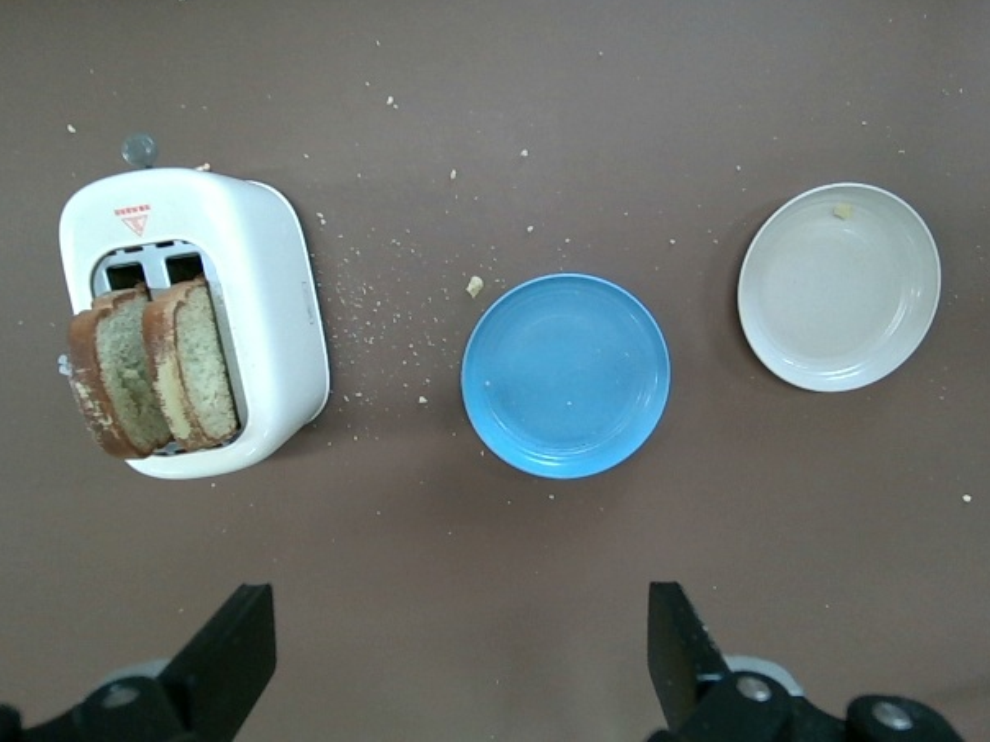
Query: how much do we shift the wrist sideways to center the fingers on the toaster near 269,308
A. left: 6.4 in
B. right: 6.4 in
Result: A.
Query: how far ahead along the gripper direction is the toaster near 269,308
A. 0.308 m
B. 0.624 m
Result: A.
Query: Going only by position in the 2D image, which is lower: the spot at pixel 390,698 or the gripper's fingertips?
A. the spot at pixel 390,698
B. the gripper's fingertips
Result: A.
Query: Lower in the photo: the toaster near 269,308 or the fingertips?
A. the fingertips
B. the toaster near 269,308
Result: A.
